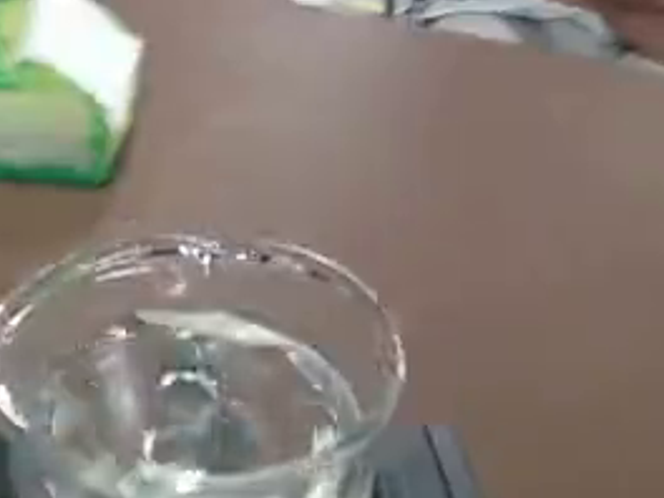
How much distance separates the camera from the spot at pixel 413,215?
That's 55.3 cm.

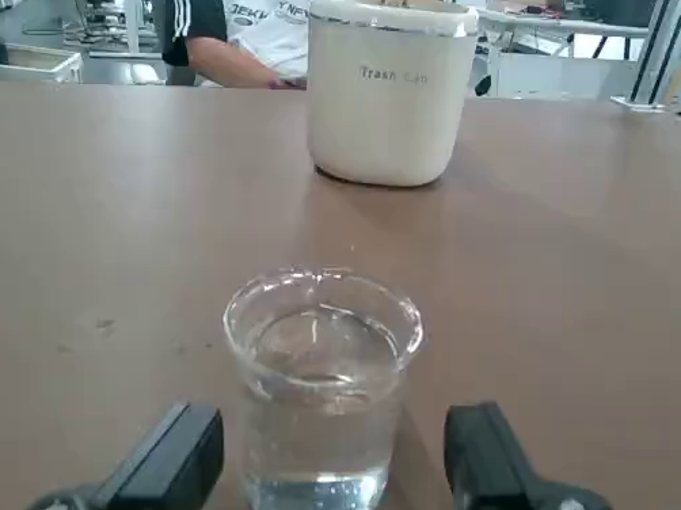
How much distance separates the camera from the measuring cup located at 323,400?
That's 14.8 cm.

